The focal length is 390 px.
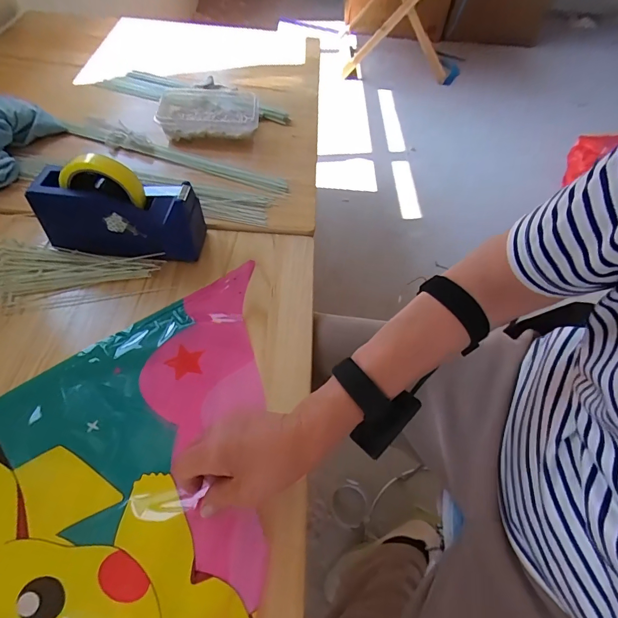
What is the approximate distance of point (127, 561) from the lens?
1.111 ft

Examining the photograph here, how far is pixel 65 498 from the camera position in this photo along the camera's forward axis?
0.366m

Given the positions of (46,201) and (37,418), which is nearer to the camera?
(37,418)

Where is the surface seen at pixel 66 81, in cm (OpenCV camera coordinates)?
(-53.3, -49.8, 85.9)

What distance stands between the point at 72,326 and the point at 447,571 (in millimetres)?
500

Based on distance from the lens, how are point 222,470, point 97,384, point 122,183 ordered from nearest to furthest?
point 222,470 → point 97,384 → point 122,183

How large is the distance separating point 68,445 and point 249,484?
8.19 inches

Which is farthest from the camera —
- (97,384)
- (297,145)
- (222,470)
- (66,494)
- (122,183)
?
(297,145)

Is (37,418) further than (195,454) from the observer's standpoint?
Yes

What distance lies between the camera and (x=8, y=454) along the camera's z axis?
0.381m

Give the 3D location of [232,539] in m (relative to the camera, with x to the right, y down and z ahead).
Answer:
(-0.069, 0.209, 0.356)

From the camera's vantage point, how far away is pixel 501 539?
36.2 cm

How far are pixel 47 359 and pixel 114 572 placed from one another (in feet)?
0.823

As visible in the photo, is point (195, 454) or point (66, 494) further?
point (66, 494)

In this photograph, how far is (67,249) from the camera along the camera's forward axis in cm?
53.8

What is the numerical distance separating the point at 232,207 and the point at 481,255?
0.410 metres

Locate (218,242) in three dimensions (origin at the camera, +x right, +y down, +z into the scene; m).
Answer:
(-0.136, -0.100, 0.586)

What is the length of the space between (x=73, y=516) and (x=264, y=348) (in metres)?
0.248

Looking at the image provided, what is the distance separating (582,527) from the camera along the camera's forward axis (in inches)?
11.38

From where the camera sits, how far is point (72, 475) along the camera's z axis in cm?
37.9

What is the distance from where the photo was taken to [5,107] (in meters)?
0.640

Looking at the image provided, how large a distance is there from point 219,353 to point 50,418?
18.4 centimetres

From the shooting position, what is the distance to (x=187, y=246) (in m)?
0.539
